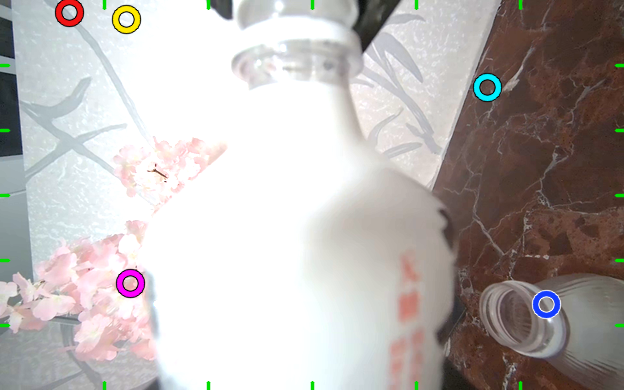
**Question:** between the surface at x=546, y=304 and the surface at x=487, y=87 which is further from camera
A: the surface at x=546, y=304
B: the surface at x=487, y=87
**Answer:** B: the surface at x=487, y=87

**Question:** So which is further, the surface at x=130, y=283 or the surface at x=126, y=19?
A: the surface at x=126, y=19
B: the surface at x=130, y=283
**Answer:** A: the surface at x=126, y=19

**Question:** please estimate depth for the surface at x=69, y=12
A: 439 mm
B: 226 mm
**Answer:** A: 439 mm

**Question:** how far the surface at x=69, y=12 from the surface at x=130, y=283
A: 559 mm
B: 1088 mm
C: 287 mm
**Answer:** A: 559 mm

